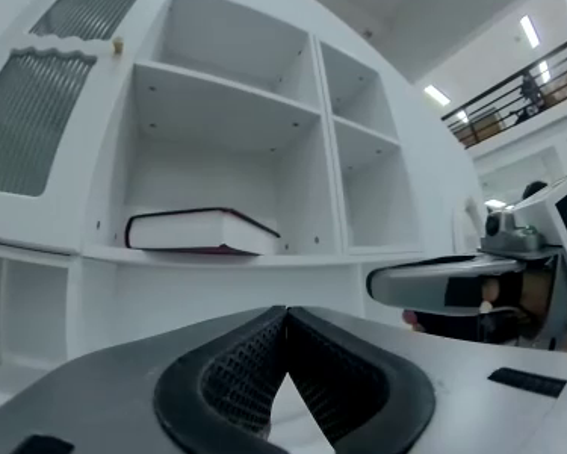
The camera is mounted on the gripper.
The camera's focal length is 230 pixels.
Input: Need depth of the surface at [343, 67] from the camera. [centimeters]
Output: 63.3
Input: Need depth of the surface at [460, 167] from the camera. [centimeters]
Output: 151.7
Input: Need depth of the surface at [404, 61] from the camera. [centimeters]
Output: 337.7
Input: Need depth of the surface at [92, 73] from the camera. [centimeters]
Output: 24.3
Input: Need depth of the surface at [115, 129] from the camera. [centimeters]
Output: 29.2
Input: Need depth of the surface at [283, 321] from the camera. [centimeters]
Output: 10.9
